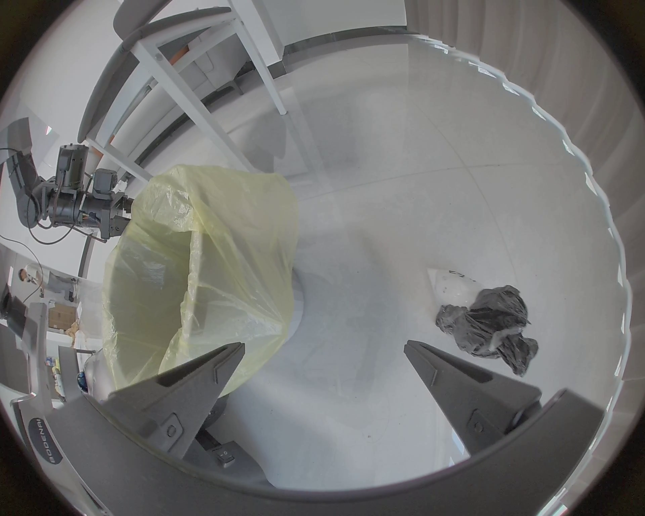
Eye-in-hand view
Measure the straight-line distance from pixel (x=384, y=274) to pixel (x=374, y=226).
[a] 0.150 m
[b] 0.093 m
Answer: b
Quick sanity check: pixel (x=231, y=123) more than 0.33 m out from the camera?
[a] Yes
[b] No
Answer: a
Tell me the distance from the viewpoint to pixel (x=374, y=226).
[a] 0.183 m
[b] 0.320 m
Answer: b
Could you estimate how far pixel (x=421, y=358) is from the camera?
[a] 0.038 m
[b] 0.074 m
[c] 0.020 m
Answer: b
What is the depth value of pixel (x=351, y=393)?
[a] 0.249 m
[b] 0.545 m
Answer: a
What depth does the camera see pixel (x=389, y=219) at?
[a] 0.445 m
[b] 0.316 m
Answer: b
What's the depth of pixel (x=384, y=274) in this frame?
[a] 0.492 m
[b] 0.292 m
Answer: b
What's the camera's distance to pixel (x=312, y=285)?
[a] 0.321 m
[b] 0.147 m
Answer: a
